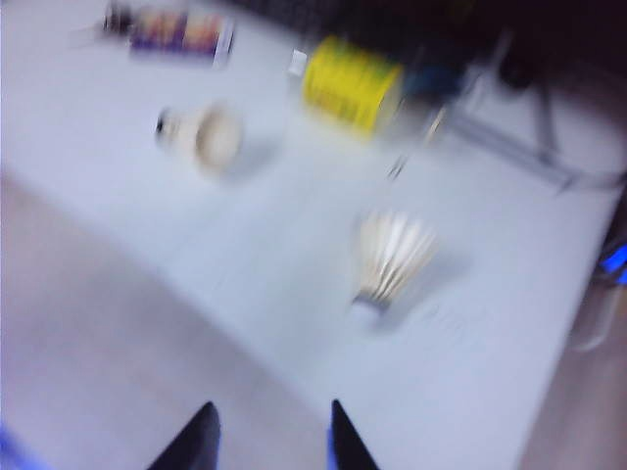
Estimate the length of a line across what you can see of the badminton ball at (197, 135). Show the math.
Physical size: about 5.5 cm
Endpoints: (184, 155), (219, 105)
Size in the image = sqrt((219 - 184)^2 + (155 - 105)^2) = 61 px
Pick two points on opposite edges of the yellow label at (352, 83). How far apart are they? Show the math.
Physical size: about 8.3 cm
Endpoints: (308, 64), (383, 98)
Size in the image = sqrt((383 - 308)^2 + (98 - 64)^2) = 82 px
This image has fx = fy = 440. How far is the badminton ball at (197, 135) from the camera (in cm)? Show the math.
Depth = focal length * physical size / size in the image = 440 * 5.5 / 61 = 39.7 cm
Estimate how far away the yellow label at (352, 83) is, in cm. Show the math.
Depth = focal length * physical size / size in the image = 440 * 8.3 / 82 = 44.5 cm
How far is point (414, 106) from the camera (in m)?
0.470
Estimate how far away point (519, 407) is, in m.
0.330
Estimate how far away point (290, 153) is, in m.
0.451
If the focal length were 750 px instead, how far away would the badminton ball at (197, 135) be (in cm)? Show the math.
Depth = focal length * physical size / size in the image = 750 * 5.5 / 61 = 67.6 cm
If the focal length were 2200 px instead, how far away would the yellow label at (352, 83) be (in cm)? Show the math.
Depth = focal length * physical size / size in the image = 2200 * 8.3 / 82 = 222.7 cm
